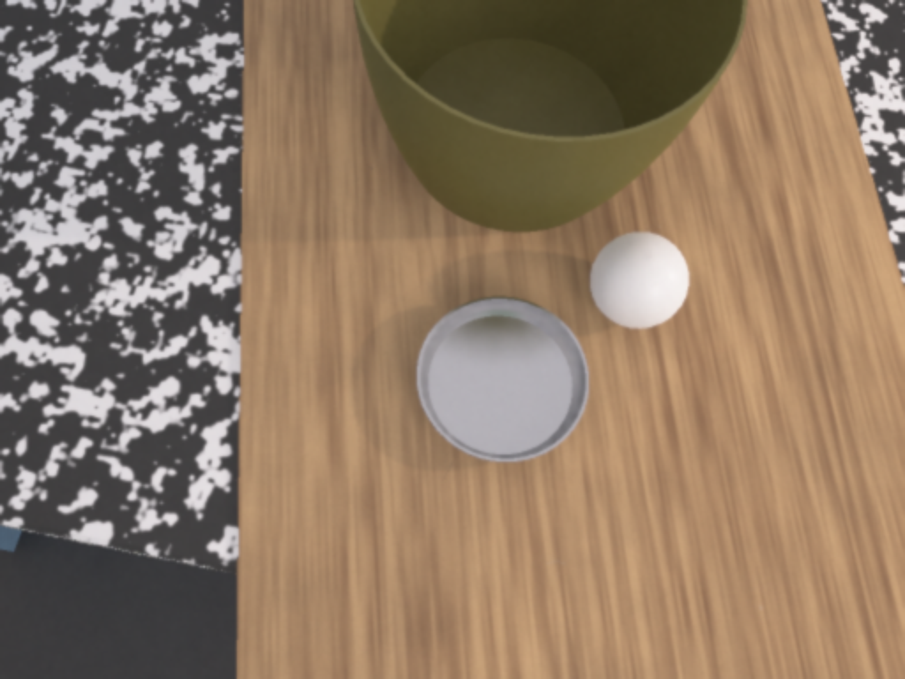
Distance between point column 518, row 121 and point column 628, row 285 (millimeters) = 108
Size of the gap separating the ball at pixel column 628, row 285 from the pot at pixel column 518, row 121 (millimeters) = 16
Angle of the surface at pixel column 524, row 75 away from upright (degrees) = 90
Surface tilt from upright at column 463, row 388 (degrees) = 90
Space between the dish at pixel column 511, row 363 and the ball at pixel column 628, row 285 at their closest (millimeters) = 16
